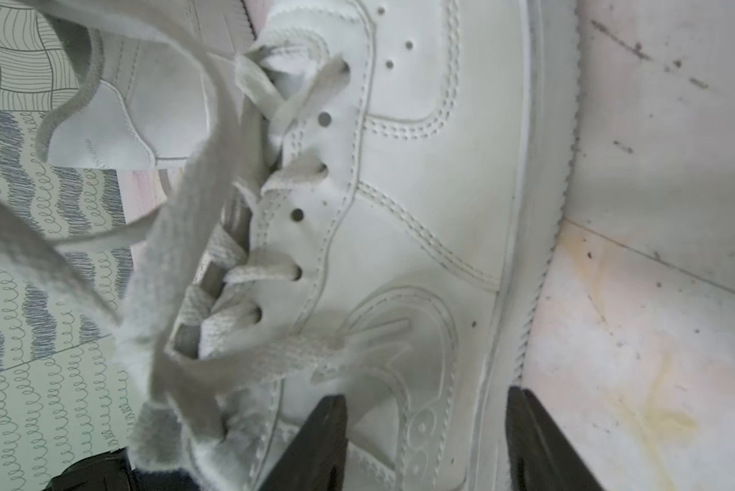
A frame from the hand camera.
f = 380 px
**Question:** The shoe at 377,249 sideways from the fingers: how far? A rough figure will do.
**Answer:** 13 millimeters left

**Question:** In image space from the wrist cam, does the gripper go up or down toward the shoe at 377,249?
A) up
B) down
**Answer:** A

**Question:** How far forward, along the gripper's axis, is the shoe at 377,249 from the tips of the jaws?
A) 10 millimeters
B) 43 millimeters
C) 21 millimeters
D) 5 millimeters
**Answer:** C

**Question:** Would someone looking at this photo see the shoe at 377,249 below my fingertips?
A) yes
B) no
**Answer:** B

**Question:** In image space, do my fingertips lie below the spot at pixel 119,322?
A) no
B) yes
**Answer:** B

